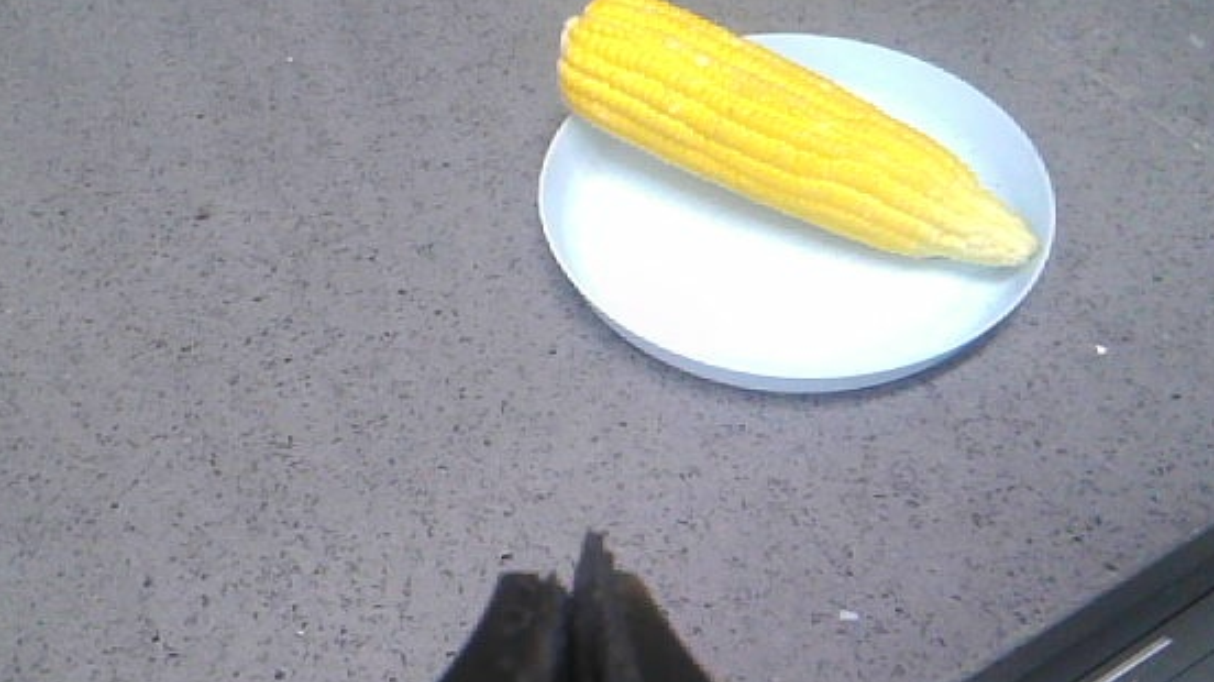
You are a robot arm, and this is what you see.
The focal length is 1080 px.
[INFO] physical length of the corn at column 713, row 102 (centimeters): 18.2
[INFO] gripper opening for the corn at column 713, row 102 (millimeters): 46
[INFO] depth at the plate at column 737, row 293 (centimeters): 37.8
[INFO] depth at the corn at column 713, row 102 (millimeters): 375
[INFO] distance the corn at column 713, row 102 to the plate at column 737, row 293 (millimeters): 67
